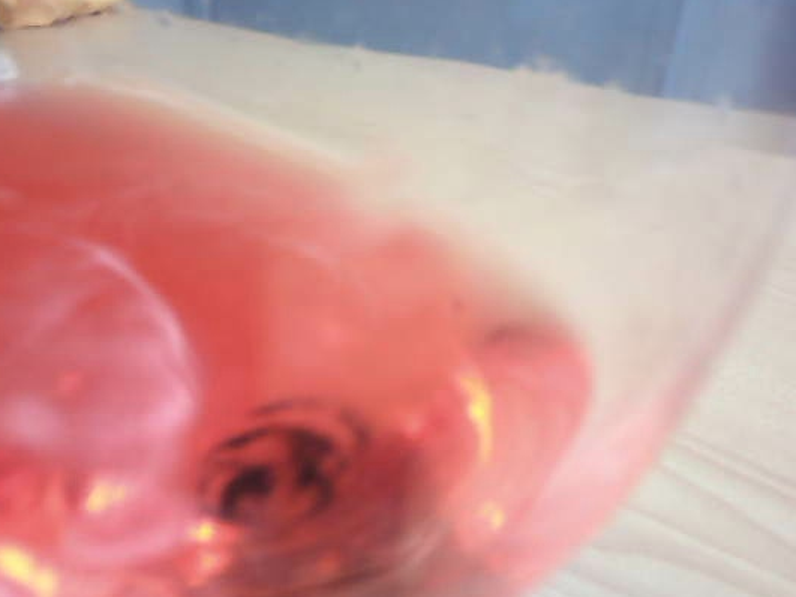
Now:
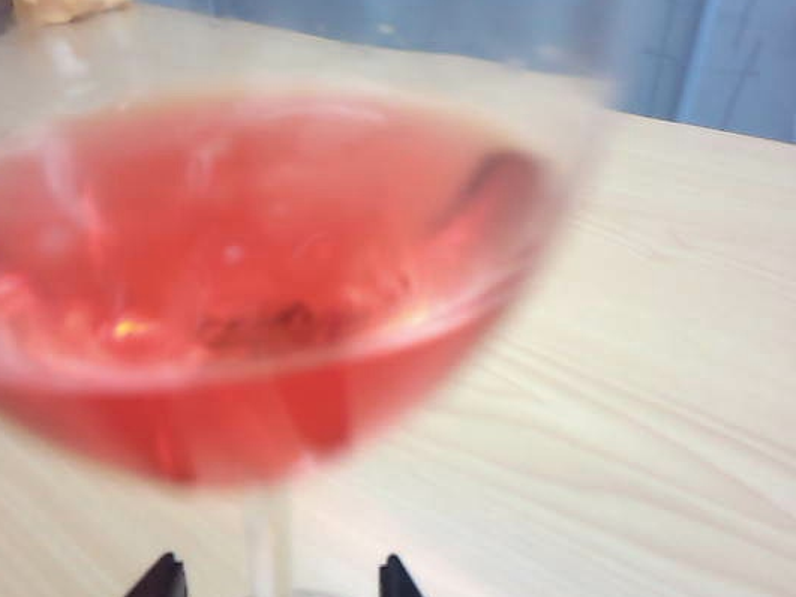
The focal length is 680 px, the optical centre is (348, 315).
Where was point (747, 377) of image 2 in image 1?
[775, 416]
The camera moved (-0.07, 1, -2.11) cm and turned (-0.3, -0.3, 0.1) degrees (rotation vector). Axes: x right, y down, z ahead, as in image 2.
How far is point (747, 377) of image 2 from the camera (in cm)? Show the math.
In image 1: (775, 416)
Lens distortion: small
Without the rotation = (775, 416) rotated by (0.3, 0.3, -0.1) degrees = (780, 412)
Disparity in y = 412 - 377 = 35 px
Pixels from centre = 412 - 315 = 97 px
Depth = (focal length * move down - pixels from centre * move ahead) / disparity = (680 * 1 - 97 * (-2.11)) / 35 = (680 - (-204.67)) / 35 = 884.67 / 35 = 25.3 cm
